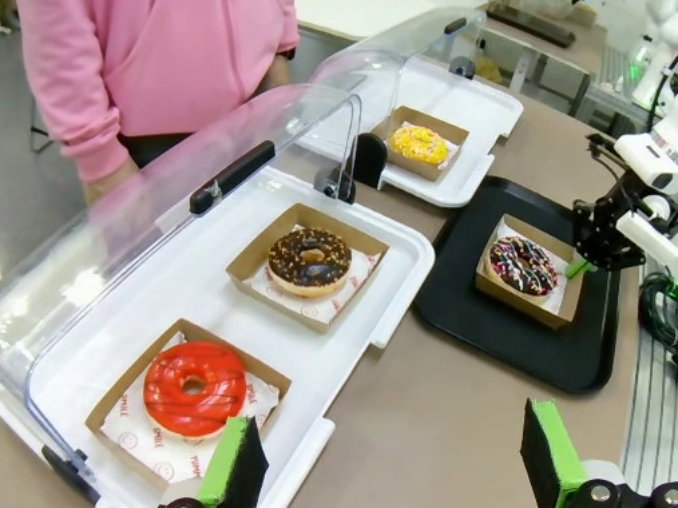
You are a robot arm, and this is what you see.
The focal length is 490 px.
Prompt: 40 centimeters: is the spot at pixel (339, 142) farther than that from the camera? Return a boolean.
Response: True

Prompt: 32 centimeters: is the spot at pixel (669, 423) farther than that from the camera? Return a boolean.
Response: True

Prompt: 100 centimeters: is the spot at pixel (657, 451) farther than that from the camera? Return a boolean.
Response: False

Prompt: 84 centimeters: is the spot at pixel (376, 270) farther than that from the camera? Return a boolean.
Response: False

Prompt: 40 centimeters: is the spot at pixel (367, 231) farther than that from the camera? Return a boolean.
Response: True

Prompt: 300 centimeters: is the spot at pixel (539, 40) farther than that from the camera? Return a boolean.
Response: False

